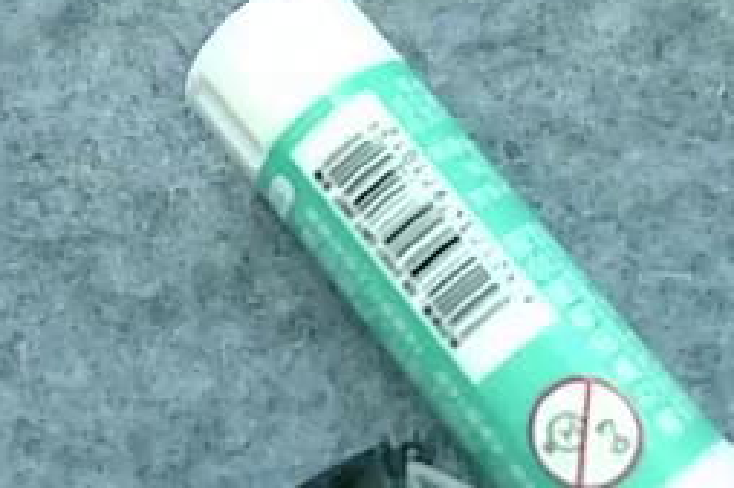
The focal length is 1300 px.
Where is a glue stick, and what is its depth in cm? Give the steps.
Location: (521, 345)
Opposite edges: (449, 428), (603, 296)
Span in pixels = √((603 - 449)² + (428 - 296)²) = 203 px
Physical span ≈ 1.9 cm
Depth = focal length · physical span / span in pixels = 1300 · 1.9 / 203 = 12.2 cm
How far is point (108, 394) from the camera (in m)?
0.14
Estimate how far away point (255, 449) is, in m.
0.14
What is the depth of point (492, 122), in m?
0.14
